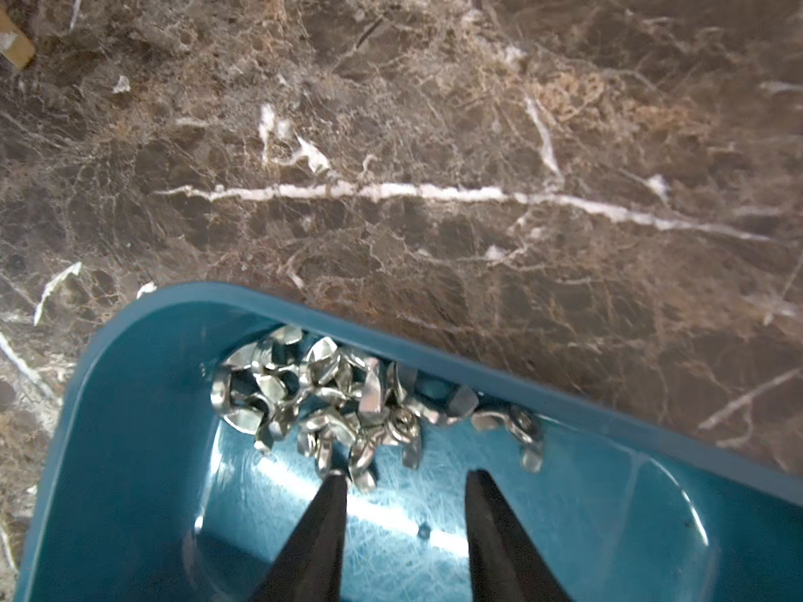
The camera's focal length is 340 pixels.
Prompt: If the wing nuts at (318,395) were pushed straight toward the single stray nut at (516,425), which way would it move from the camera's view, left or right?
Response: right

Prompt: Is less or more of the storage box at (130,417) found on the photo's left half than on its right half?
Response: more

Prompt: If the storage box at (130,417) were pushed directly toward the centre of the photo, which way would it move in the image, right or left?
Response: right

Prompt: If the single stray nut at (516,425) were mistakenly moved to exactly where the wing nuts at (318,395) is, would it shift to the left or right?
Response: left

